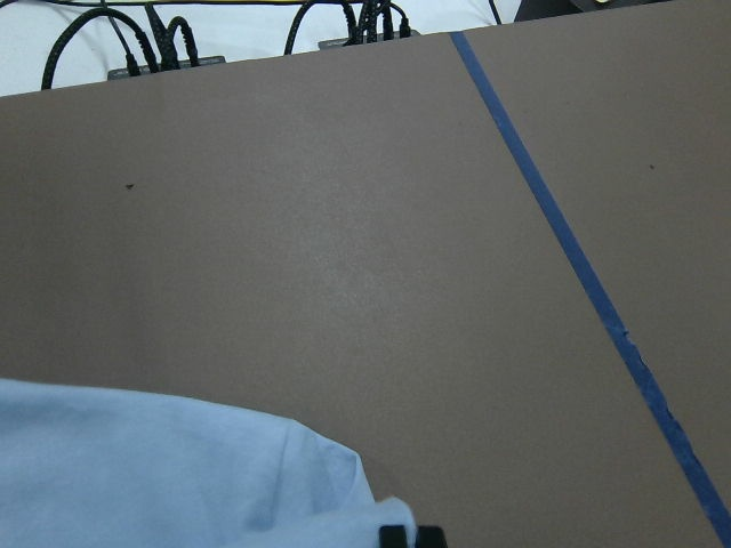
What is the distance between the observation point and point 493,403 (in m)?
0.239

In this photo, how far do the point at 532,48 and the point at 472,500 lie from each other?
29.0 cm

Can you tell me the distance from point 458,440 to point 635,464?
79 mm

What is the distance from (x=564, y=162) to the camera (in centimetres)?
31.1

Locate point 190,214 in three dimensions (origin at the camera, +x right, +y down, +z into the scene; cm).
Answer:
(-9.1, -3.0, 27.1)

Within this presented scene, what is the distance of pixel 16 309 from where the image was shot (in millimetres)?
239

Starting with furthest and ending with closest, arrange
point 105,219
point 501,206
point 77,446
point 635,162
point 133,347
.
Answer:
point 635,162
point 501,206
point 105,219
point 133,347
point 77,446

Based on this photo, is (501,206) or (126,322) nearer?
(126,322)

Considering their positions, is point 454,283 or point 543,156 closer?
point 454,283

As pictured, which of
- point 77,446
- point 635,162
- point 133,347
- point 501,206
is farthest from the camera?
point 635,162

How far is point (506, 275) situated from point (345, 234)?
8.6 cm

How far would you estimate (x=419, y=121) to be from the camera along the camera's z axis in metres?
0.316

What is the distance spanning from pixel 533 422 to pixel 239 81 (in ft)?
0.821

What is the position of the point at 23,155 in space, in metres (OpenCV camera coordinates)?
(-0.181, -0.062, 0.278)

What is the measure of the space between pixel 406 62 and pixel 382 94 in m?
0.034

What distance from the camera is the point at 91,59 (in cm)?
45.9

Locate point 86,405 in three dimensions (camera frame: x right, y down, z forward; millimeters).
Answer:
(-118, 56, 222)

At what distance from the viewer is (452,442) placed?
0.229m

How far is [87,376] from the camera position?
22.8 cm

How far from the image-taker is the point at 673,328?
26.6 centimetres

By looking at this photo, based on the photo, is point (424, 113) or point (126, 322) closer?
point (126, 322)

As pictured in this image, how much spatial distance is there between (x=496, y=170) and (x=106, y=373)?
226 mm

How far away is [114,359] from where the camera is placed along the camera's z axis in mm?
232
